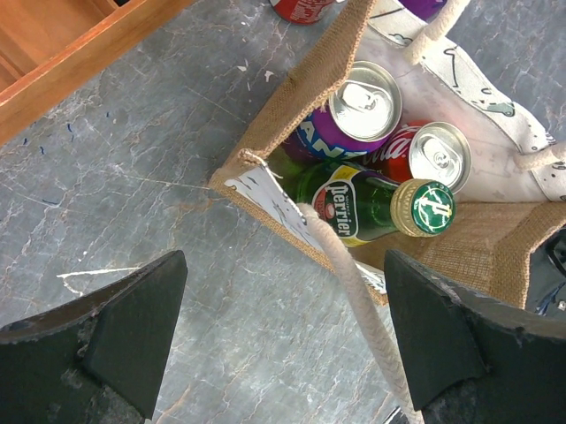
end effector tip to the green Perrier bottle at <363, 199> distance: 7.2 cm
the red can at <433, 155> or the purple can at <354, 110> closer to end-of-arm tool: the purple can
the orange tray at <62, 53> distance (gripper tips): 22.3 cm
